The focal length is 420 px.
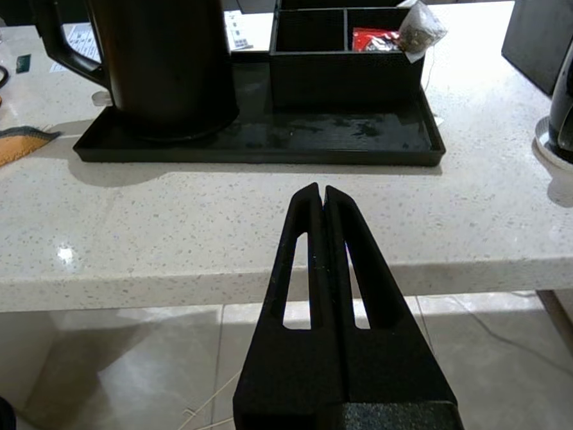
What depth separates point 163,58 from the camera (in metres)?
0.444

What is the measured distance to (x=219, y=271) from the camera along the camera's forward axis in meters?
0.352

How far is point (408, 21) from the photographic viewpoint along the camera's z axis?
479 millimetres

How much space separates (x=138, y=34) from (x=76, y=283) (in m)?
0.256

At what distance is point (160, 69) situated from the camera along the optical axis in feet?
1.480

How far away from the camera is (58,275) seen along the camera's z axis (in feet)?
1.186

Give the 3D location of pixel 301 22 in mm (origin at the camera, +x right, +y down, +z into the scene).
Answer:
(21, -269, 584)

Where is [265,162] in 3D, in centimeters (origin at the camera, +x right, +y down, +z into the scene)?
(-2.2, -5.7, 45.4)

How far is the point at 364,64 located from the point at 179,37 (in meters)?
0.216

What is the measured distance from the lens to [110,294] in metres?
0.363

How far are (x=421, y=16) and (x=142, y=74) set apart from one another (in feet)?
1.038

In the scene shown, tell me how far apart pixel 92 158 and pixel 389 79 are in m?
0.363

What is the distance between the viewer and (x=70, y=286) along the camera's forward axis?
0.360m

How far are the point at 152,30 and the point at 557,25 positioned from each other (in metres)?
0.482

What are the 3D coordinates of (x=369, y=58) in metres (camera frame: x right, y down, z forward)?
(0.098, -0.185, 0.496)

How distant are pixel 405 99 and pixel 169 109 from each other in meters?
0.293

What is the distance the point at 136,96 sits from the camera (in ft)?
1.551

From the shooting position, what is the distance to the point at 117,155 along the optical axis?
46.0 cm
